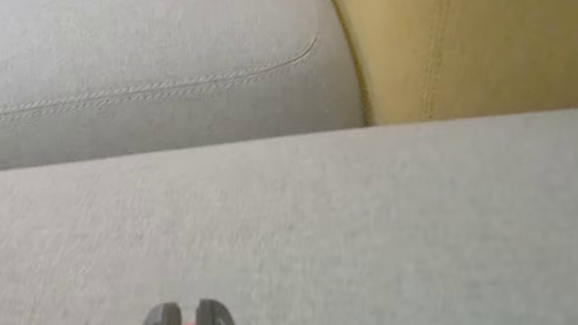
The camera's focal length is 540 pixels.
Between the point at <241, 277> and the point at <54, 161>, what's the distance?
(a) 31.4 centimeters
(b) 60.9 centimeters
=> (a) 31.4 centimeters
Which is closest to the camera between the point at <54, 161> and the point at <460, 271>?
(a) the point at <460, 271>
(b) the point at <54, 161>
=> (a) the point at <460, 271>
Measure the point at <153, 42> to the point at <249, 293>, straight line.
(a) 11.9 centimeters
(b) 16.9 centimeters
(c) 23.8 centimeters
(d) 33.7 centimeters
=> (d) 33.7 centimeters
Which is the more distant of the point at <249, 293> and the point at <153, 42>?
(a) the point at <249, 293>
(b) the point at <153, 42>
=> (b) the point at <153, 42>
